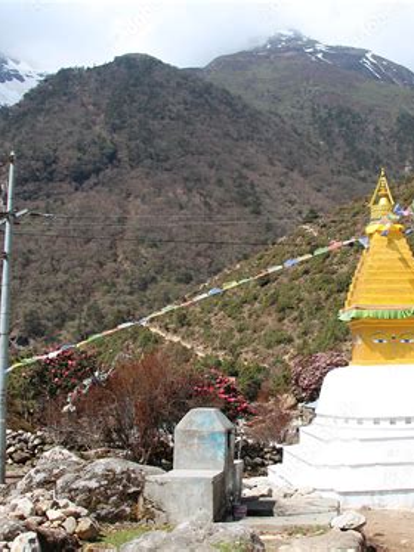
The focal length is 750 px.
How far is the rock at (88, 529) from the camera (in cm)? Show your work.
Endpoints: (74, 530), (99, 530)
Actual size ~ 27.1 cm
Size in the image = 99 - 74 = 25 px
Depth = focal length * actual size / size in the image = 750 * 27.1 / 25 = 813.0 cm
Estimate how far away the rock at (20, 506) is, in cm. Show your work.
Endpoints: (11, 508), (34, 508)
Actual size ~ 24.0 cm
Size in the image = 34 - 11 = 23 px
Depth = focal length * actual size / size in the image = 750 * 24.0 / 23 = 782.6 cm
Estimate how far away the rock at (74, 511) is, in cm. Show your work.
Endpoints: (62, 510), (89, 514)
Actual size ~ 29.7 cm
Size in the image = sqrt((89 - 62)**2 + (514 - 510)**2) = 27 px
Depth = focal length * actual size / size in the image = 750 * 29.7 / 27 = 825.0 cm
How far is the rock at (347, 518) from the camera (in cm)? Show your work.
Endpoints: (330, 522), (366, 520)
Actual size ~ 39.3 cm
Size in the image = sqrt((366 - 330)**2 + (522 - 520)**2) = 36 px
Depth = focal length * actual size / size in the image = 750 * 39.3 / 36 = 818.7 cm
